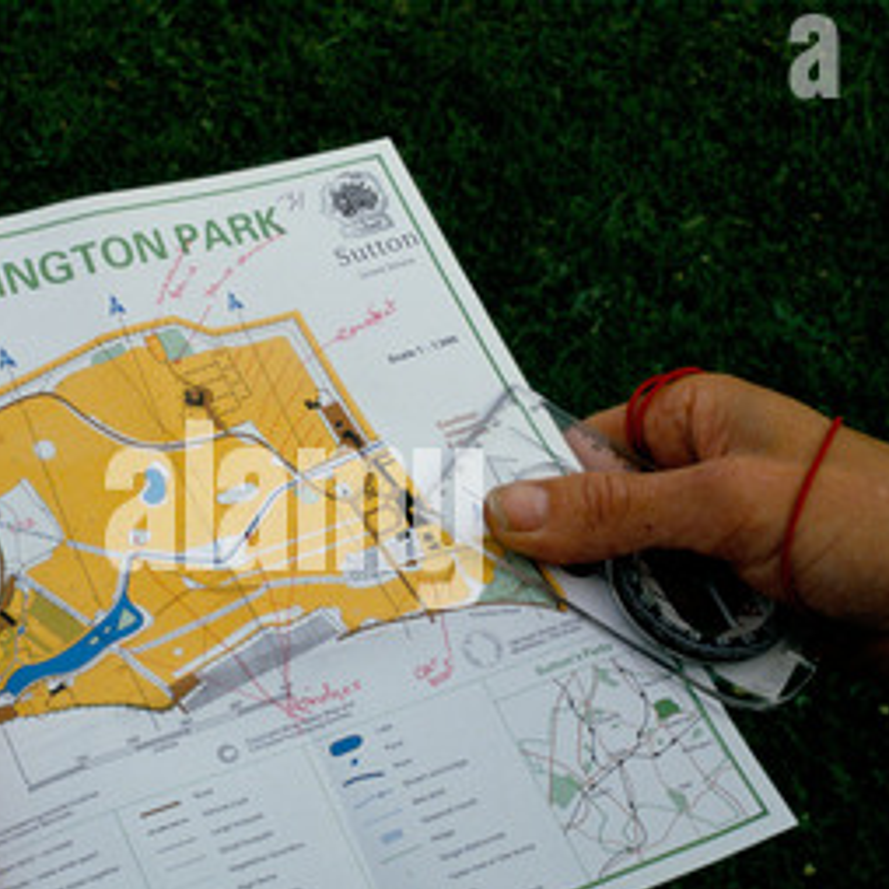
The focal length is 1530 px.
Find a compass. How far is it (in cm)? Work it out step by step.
Pixel: (694, 607)
Edge pixels: (607, 565), (778, 642)
Span in pixels = √((778 - 607)² + (642 - 565)²) = 188 px
Actual span ≈ 5.5 cm
Distance = focal length × actual span / span in pixels = 1530 × 5.5 / 188 = 44.8 cm
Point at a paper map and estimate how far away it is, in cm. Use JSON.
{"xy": [218, 593], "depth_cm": 43.9}
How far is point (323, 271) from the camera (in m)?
0.49
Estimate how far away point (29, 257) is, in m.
0.48
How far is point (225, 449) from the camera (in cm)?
45.6
